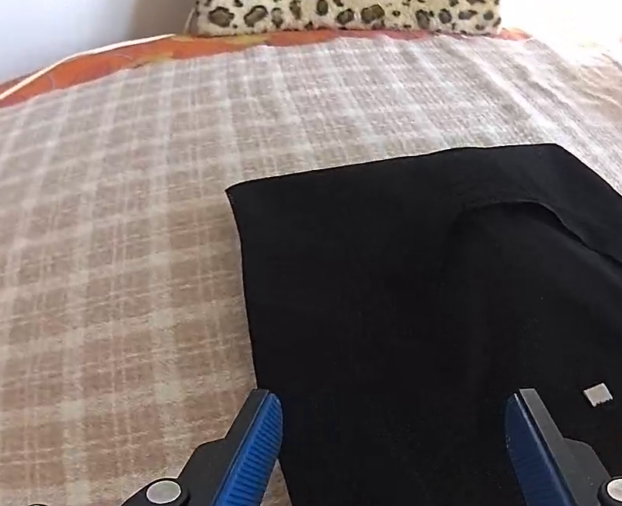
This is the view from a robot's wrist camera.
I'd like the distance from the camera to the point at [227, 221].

Approx. 10.5 in.

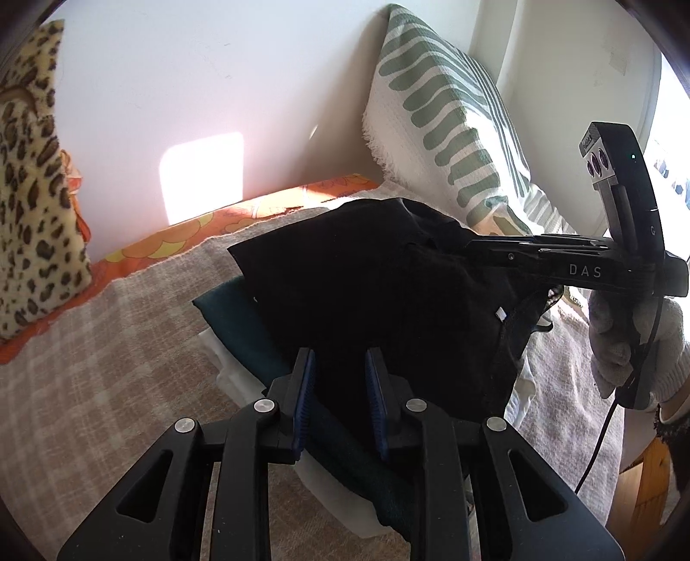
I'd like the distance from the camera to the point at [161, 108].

Approx. 9.4 in.

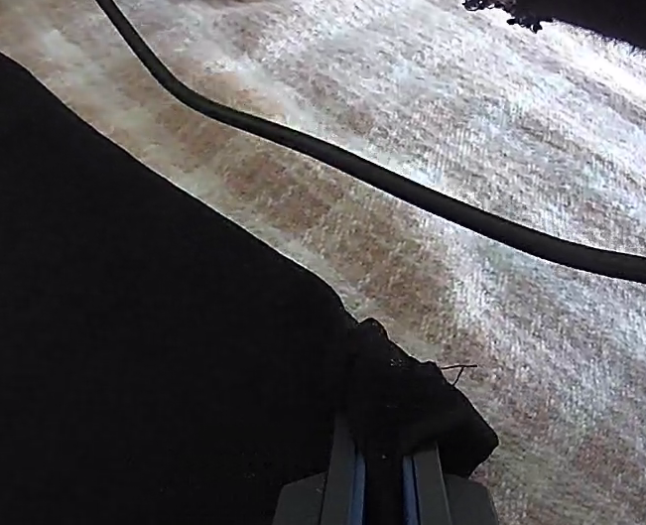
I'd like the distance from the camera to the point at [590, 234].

Approx. 6.5 in.

